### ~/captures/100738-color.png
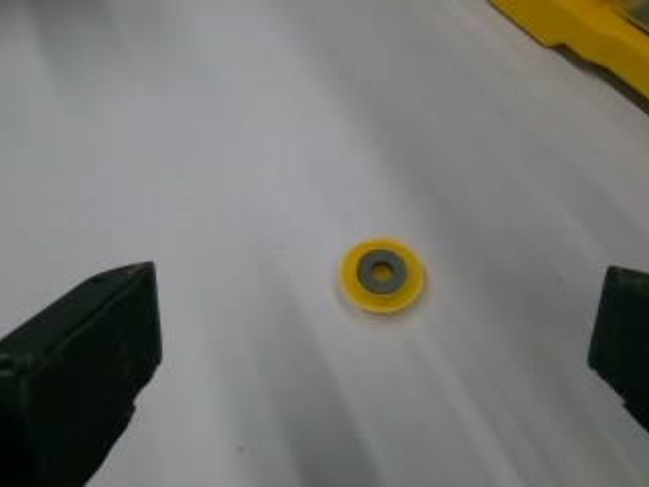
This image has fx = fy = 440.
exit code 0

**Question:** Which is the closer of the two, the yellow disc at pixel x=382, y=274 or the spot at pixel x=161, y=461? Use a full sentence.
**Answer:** In the depth comparison of the yellow disc at pixel x=382, y=274 and the spot at pixel x=161, y=461, the closer one is the spot at pixel x=161, y=461.

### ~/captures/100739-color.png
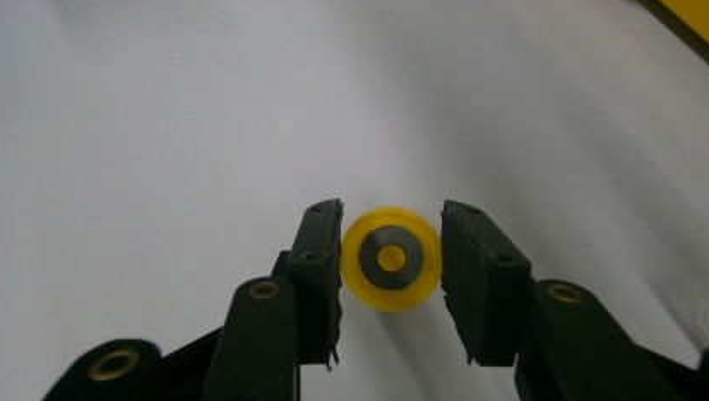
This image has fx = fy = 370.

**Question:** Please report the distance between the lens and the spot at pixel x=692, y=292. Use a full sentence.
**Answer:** From the look of it, the spot at pixel x=692, y=292 is 124 mm from the camera.

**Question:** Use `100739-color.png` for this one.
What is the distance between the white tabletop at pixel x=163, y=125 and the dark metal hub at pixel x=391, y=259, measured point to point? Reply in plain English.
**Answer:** Straight-line distance, the white tabletop at pixel x=163, y=125 to the dark metal hub at pixel x=391, y=259: 127 mm.

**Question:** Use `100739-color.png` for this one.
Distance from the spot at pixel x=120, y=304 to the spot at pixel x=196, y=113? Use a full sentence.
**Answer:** The direct distance between the spot at pixel x=196, y=113 and the spot at pixel x=120, y=304 works out to 83 mm.

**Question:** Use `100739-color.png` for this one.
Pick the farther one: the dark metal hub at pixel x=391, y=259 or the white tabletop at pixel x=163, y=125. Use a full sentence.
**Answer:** Between the dark metal hub at pixel x=391, y=259 and the white tabletop at pixel x=163, y=125, the greater distance from the camera belongs to the white tabletop.

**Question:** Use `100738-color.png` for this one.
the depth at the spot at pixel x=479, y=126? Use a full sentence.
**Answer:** The spot at pixel x=479, y=126 has a depth from the camera of 199 mm.

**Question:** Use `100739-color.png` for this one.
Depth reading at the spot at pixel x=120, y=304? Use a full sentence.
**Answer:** The distance between the camera and the spot at pixel x=120, y=304 comes out to 138 mm.

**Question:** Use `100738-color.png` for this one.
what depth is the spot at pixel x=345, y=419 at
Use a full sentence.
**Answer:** The z-distance from the camera to the spot at pixel x=345, y=419 is 139 mm.

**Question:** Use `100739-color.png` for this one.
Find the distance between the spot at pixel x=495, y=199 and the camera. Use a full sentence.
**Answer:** The spot at pixel x=495, y=199 is at a depth of 140 mm.

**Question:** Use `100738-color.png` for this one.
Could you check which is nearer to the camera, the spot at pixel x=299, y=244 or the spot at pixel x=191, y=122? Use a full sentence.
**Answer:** In the depth comparison of the spot at pixel x=299, y=244 and the spot at pixel x=191, y=122, the closer one is the spot at pixel x=299, y=244.

